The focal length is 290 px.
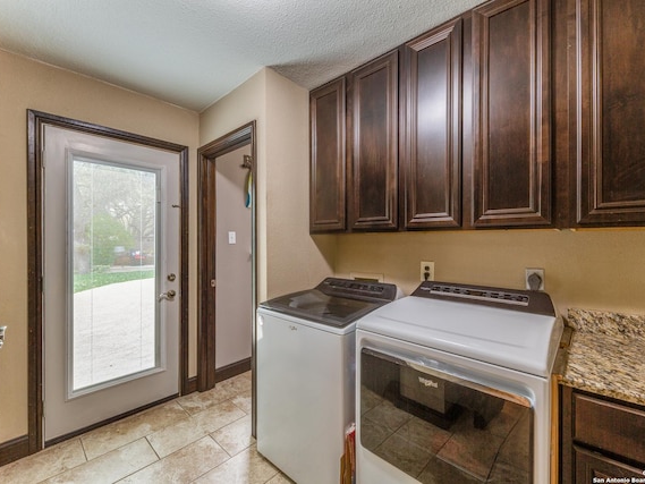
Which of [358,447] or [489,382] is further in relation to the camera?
[358,447]

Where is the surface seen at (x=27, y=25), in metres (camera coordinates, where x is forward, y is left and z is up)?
(1.50, 1.48, 1.09)

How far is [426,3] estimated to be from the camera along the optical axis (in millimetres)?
1333

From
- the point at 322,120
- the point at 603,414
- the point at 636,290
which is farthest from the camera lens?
the point at 322,120

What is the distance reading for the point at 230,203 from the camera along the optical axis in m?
2.72

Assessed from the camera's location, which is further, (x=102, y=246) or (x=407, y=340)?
(x=102, y=246)

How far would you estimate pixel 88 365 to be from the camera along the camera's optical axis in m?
2.01

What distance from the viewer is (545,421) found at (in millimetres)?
873

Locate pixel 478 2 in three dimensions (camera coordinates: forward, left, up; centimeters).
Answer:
(131, -71, 108)

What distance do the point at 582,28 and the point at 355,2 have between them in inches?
36.0

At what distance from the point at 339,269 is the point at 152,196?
1.55 metres

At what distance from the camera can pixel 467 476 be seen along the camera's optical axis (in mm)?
1012

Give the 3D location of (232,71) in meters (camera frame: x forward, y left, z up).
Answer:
(1.90, 0.57, 1.10)

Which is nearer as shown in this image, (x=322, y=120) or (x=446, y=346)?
(x=446, y=346)

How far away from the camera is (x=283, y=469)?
1.62 meters

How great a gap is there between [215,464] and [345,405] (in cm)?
97

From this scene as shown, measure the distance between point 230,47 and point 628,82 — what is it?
1781 millimetres

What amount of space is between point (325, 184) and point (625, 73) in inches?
55.8

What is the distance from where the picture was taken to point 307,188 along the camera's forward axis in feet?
6.77

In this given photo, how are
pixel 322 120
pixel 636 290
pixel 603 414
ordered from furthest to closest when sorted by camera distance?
pixel 322 120
pixel 636 290
pixel 603 414

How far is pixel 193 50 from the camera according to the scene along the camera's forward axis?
1.68 meters

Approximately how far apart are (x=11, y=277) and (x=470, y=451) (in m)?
2.47

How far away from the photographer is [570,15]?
111 cm
